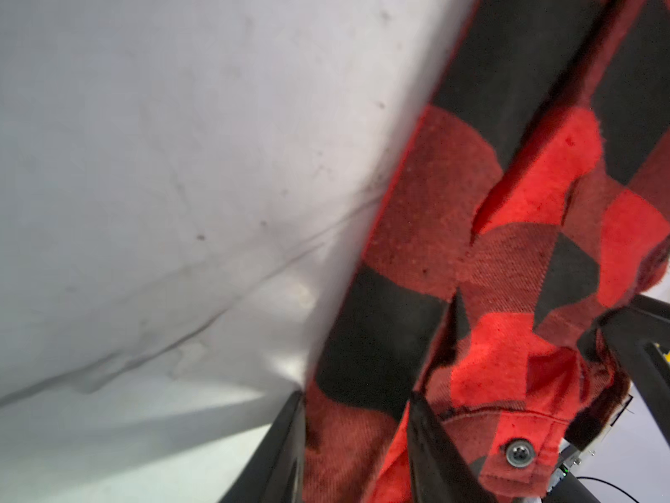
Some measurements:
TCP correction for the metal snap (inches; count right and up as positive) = 2.9, -1.8
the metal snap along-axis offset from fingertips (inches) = 0.5
